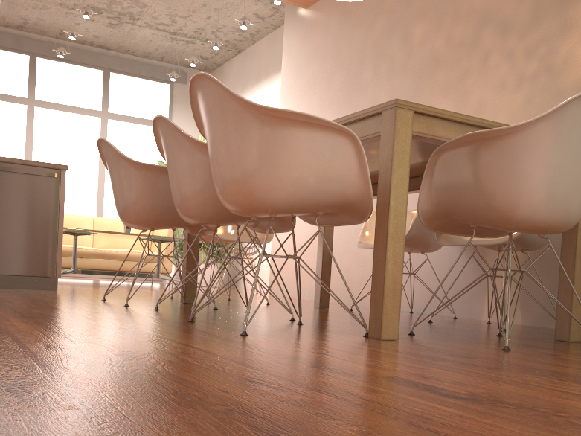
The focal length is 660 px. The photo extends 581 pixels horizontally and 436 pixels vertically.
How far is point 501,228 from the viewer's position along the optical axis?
2.35 meters

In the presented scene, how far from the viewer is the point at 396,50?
525 cm

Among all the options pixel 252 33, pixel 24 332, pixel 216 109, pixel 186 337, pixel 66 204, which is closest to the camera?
pixel 24 332

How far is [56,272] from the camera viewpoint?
471 cm

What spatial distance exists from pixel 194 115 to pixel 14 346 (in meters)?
1.25

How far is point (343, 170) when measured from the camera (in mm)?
2260

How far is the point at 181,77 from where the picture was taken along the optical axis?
982cm

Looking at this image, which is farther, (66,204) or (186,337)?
(66,204)

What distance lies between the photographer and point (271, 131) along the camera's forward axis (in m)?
2.17

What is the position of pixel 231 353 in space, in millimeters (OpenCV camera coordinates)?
(-143, 327, 1573)

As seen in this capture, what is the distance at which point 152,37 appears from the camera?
374 inches

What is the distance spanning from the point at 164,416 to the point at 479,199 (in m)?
1.72

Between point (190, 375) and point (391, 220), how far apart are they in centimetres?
119

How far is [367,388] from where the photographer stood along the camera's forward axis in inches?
45.4

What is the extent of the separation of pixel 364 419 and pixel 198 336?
111cm

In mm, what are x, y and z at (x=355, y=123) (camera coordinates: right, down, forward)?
(240, -347, 2492)

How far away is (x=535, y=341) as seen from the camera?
253 centimetres

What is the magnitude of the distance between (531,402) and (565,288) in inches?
68.3

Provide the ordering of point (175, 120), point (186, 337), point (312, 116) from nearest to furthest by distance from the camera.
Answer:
point (186, 337), point (312, 116), point (175, 120)

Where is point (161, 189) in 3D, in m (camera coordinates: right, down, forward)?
(-0.66, -0.14, 3.41)

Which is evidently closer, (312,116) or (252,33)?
(312,116)

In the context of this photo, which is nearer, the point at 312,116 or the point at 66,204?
the point at 312,116

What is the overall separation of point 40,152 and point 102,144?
659 cm
